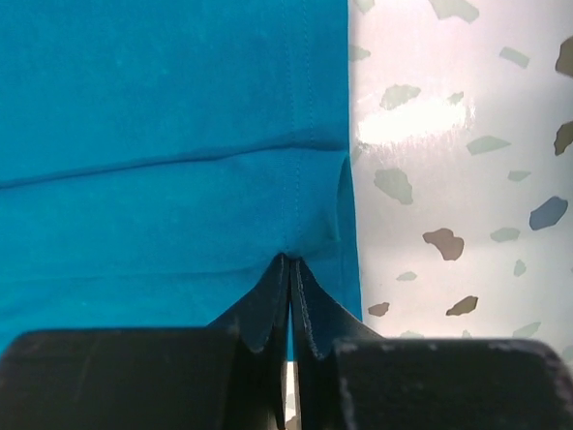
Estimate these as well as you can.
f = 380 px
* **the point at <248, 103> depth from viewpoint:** 13.6 cm
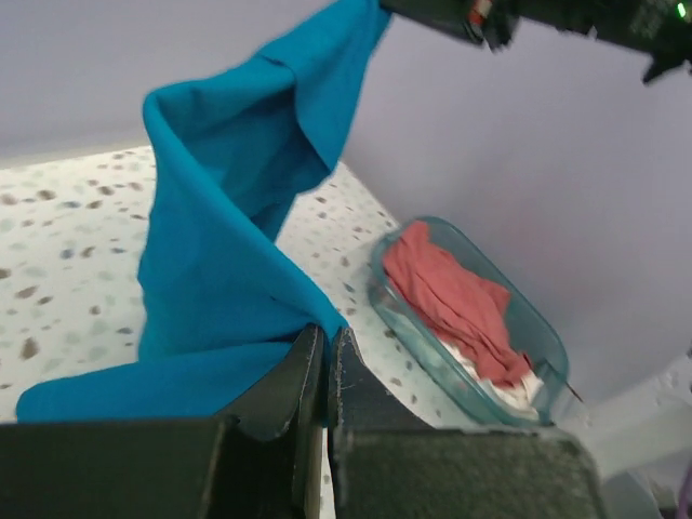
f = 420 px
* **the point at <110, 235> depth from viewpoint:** 56.3 cm
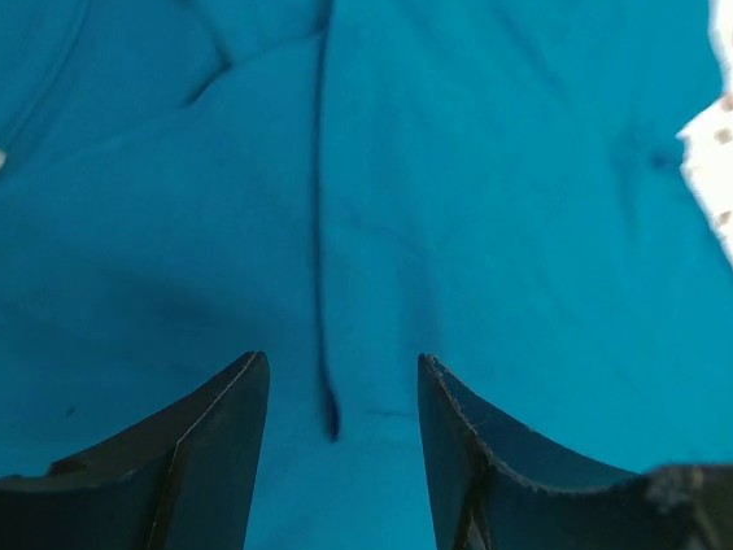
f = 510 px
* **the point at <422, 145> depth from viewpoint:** 20.4 cm
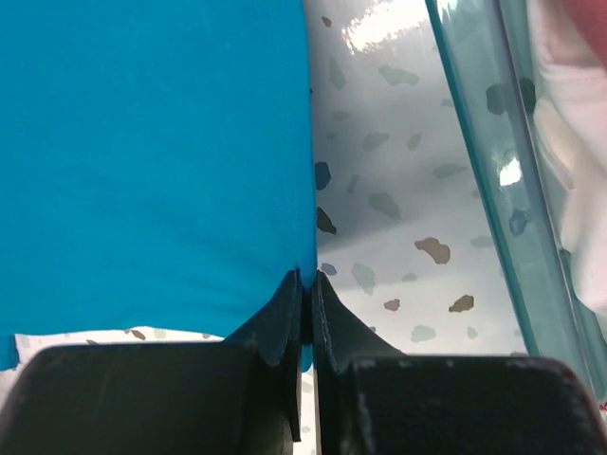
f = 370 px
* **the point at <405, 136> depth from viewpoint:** 17.8 cm
